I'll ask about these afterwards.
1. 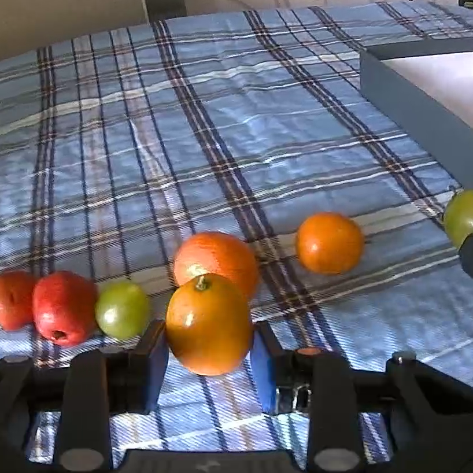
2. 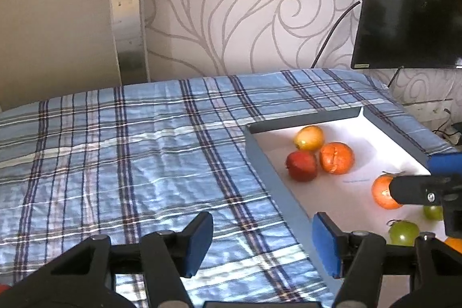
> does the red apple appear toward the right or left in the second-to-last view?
left
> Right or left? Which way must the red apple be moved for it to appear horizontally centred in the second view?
left
